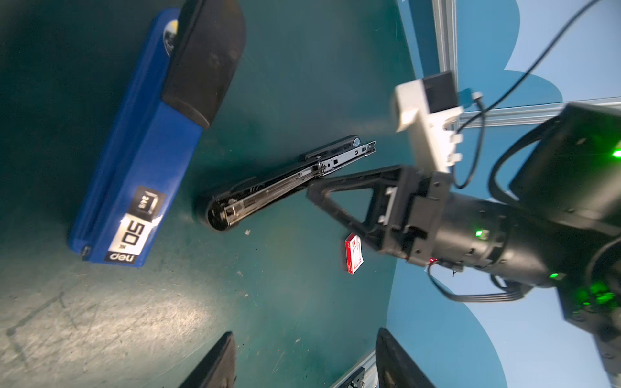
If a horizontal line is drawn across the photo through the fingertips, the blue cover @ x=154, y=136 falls above it.
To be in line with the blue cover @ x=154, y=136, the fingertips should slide 0.072 meters to the left.
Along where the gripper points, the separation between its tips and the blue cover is 0.048 meters.
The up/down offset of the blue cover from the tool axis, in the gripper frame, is 0.070 meters up.
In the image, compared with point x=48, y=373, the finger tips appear higher.
